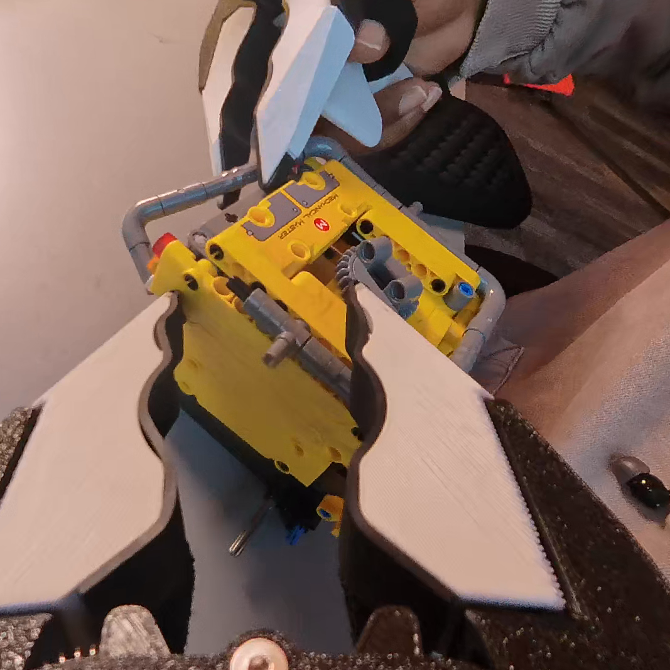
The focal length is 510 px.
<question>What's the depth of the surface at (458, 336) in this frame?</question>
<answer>Approximately 17.3 centimeters.</answer>
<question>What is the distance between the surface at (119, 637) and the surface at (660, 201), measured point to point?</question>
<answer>I'd say 279.3 centimeters.</answer>
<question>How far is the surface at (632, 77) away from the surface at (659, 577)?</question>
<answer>It comes to 39.9 centimeters.</answer>
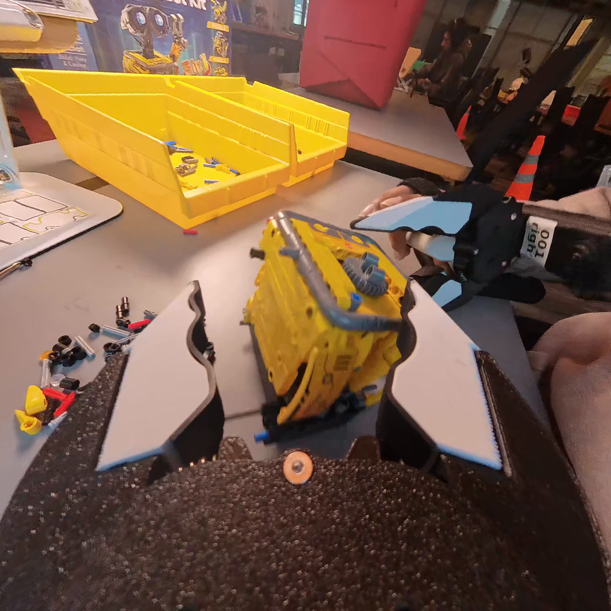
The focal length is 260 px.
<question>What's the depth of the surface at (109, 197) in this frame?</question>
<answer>Approximately 34.0 centimeters.</answer>
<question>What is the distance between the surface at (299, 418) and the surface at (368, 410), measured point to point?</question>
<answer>I'd say 8.1 centimeters.</answer>
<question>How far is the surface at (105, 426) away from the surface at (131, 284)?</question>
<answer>It comes to 23.2 centimeters.</answer>
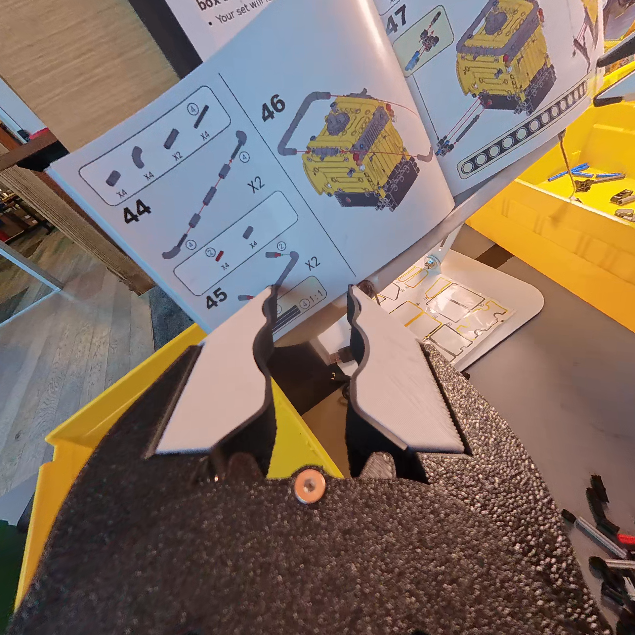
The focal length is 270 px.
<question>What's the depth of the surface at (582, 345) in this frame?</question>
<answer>Approximately 24.8 centimeters.</answer>
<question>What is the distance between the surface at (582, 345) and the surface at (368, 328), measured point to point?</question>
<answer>I'd say 27.0 centimeters.</answer>
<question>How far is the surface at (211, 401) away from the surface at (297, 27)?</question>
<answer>It comes to 16.0 centimeters.</answer>
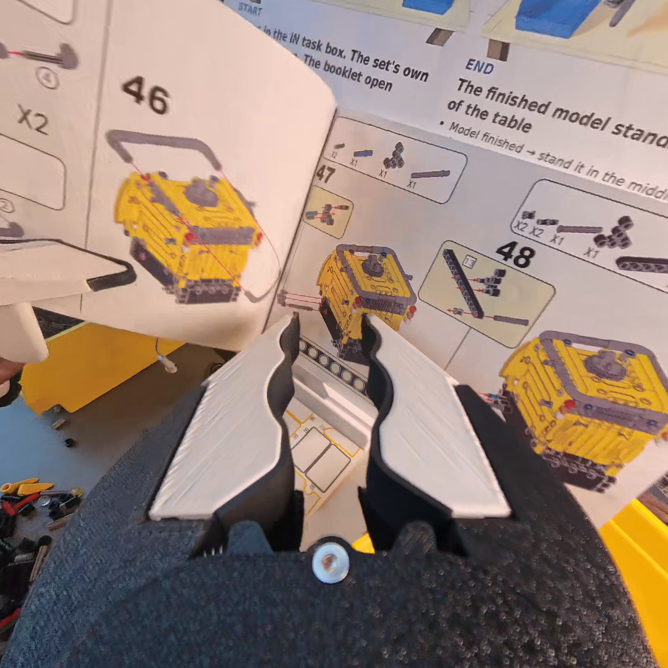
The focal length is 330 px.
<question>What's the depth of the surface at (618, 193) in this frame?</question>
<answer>Approximately 11.0 centimeters.</answer>
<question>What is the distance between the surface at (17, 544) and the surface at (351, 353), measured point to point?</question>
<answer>I'd say 31.1 centimeters.</answer>
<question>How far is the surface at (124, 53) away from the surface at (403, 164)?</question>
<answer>It comes to 10.6 centimeters.</answer>
